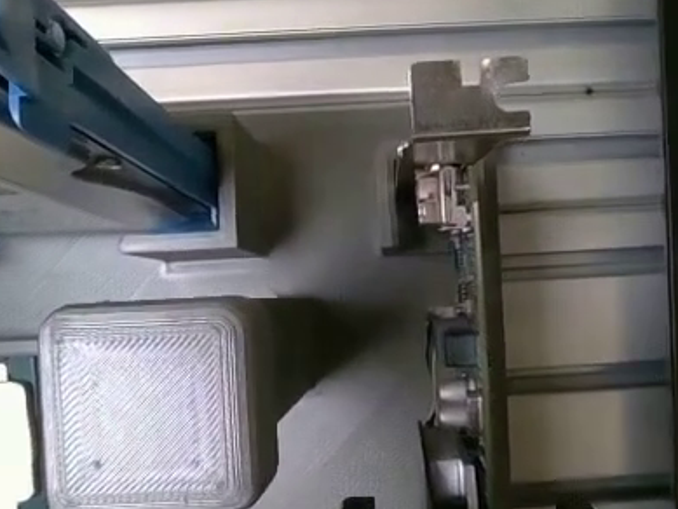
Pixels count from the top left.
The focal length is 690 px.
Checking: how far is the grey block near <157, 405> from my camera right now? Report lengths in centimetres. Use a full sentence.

The grey block near <157, 405> lies at roughly 8.9 centimetres from the camera.

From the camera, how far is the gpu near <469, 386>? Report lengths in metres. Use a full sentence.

The gpu near <469, 386> appears at a camera distance of 0.150 metres.

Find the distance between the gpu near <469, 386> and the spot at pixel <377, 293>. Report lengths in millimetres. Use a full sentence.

Measured in 3D, the distance from the gpu near <469, 386> to the spot at pixel <377, 293> is 78 millimetres.

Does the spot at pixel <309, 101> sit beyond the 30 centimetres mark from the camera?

No.

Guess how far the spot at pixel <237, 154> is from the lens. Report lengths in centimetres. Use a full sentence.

In camera coordinates, the spot at pixel <237, 154> has a depth of 20.2 centimetres.

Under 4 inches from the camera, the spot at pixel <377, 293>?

No.

